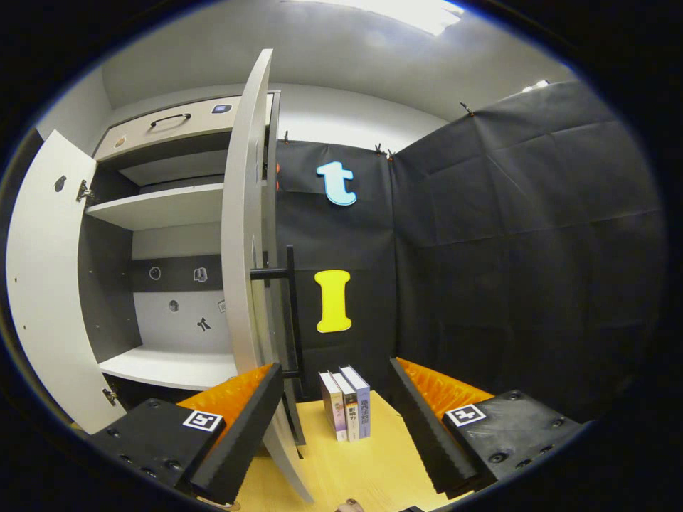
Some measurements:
**Please verify whether the lens is less than 500mm from the spot at (x=329, y=208).**
no

**Compute the norm of the vector from the spot at (x=329, y=208) to the spot at (x=335, y=209). [mm] Tell me briefly.**
Straight line: 34mm.

**Can you tell me whether the spot at (x=388, y=297) or the spot at (x=430, y=421) is closer to the camera? Tell me briefly.**
Looks like the spot at (x=430, y=421).

**I need to know which of the spot at (x=297, y=267) and the spot at (x=483, y=323) is farther from the camera. Answer in a sentence.**
The spot at (x=297, y=267) is more distant.

**Could you estimate how far the spot at (x=335, y=209) is from the camera? [mm] Tell me briefly.**
About 1129mm.

